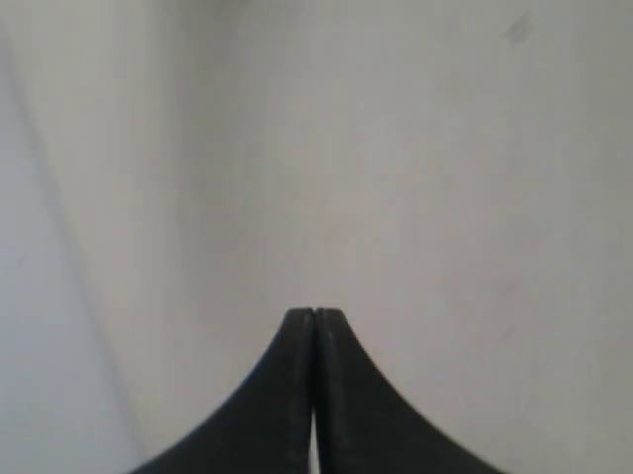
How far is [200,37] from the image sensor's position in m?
0.28

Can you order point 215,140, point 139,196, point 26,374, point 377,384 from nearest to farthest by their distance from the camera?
1. point 377,384
2. point 215,140
3. point 139,196
4. point 26,374

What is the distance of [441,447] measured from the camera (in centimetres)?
6.4

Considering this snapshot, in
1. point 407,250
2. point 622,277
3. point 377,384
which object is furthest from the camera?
point 407,250

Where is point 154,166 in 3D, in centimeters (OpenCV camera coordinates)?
(-11.0, -3.3, 33.5)

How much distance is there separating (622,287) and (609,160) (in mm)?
56

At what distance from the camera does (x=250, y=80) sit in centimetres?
27.1

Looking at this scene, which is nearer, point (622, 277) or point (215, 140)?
point (622, 277)

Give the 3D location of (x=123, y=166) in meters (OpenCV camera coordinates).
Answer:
(-0.138, -0.035, 0.351)

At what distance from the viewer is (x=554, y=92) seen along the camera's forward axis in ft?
0.65

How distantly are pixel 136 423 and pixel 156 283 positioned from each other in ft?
0.56

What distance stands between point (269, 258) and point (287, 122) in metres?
0.09

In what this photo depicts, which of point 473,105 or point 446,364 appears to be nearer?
point 473,105

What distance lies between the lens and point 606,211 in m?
0.20

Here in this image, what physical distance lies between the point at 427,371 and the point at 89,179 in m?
0.28

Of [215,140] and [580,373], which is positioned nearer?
[580,373]

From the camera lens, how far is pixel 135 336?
0.42 meters

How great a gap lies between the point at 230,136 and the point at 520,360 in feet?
0.66

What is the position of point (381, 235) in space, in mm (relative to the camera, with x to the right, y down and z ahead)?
(36, 11, 262)

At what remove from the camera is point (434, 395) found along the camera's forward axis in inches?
11.01

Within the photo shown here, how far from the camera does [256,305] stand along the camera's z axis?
12.96 inches

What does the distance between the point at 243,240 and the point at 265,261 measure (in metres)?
0.02

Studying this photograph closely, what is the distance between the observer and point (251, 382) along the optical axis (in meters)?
0.08
